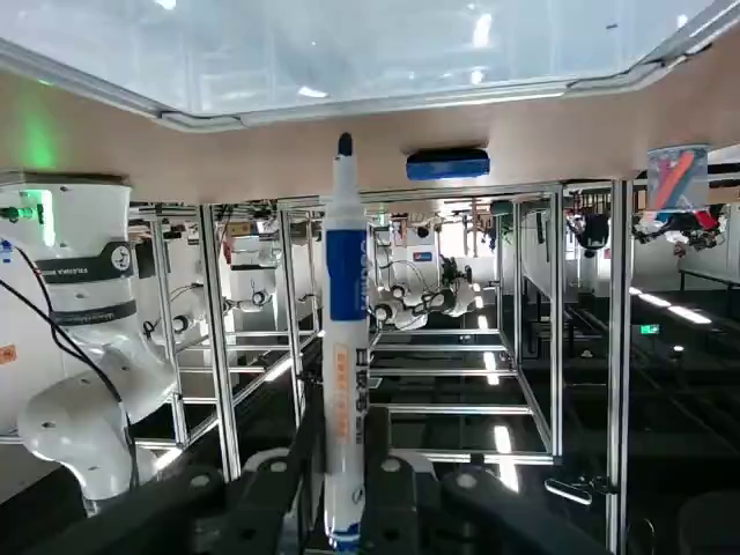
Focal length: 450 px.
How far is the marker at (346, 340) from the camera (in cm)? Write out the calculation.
Physical span ≈ 1.3 cm
Opposite edges: (323, 341), (368, 340)
Span in the image = √((368 − 323)² + (341 − 340)²) = 45 px
Depth = focal length × physical span / span in the image = 450 × 1.3 / 45 = 13.0 cm
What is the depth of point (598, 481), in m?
1.228
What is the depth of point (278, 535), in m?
0.083
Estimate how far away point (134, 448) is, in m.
0.702
